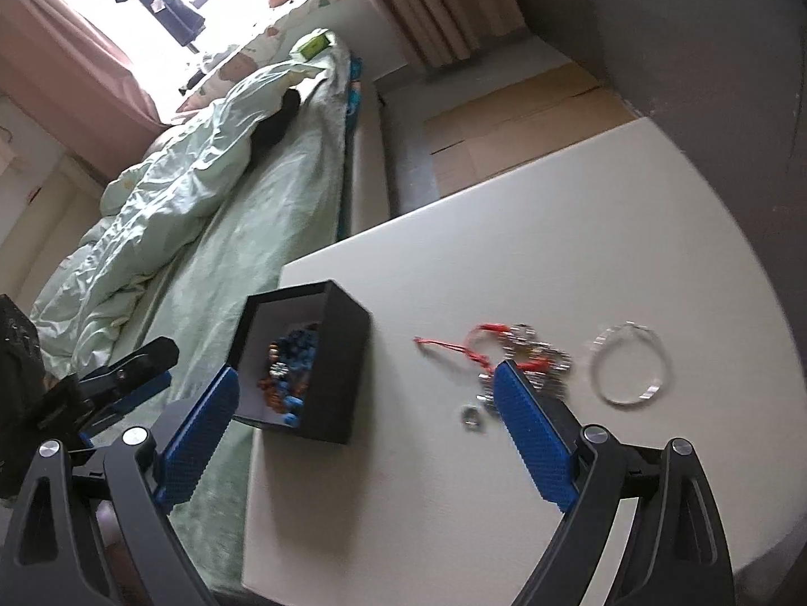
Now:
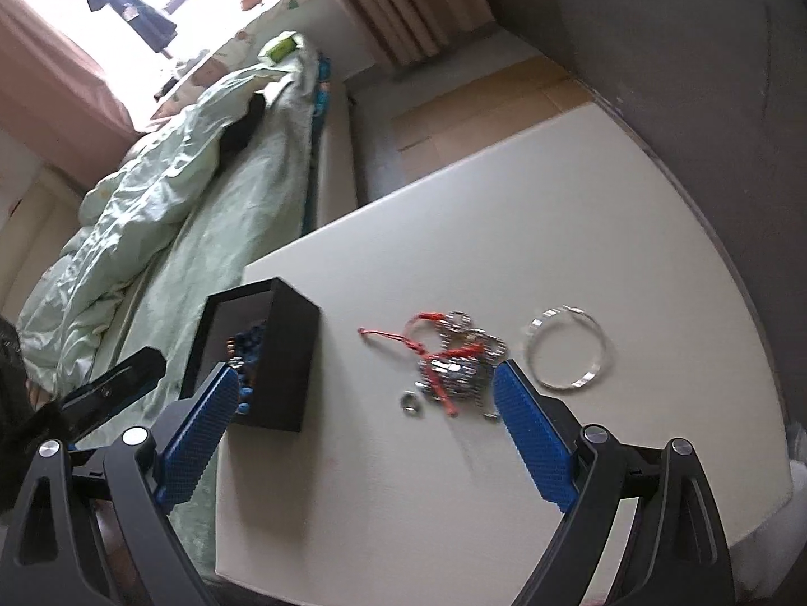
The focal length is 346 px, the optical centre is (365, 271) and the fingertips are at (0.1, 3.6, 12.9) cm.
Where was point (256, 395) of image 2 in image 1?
[307, 405]
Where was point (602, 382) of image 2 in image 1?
[663, 398]
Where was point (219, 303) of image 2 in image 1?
[260, 304]
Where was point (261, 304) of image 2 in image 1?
[307, 307]
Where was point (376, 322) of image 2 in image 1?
[433, 331]
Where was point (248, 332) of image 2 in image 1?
[292, 336]
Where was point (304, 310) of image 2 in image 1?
[356, 315]
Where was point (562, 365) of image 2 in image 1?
[625, 380]
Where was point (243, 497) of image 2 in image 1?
[279, 509]
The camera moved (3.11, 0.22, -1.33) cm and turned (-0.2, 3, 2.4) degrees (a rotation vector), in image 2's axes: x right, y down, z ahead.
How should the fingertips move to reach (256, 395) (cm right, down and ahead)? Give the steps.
Same point in image 1: (307, 405)
Lens distortion: too large to triangulate
Depth ≈ 22.3 cm
Right of the camera ≈ -7.6 cm
Down from the camera ≈ 8.7 cm
From the fingertips = (right, down, depth) − fingertips = (-7.6, 8.7, 22.3) − (0.1, 3.6, 12.9) = (-7.7, 5.1, 9.4) cm
If I closed now, would that point be between the fingertips? no
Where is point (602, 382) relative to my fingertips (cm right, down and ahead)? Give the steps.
Same point in image 1: (663, 398)
Lens distortion: too large to triangulate
Depth ≈ 15.5 cm
Right of the camera ≈ 13.5 cm
Down from the camera ≈ 6.3 cm
From the fingertips = (right, down, depth) − fingertips = (13.5, 6.3, 15.5) − (0.1, 3.6, 12.9) = (13.4, 2.7, 2.6) cm
If I closed now, would that point be between the fingertips? no
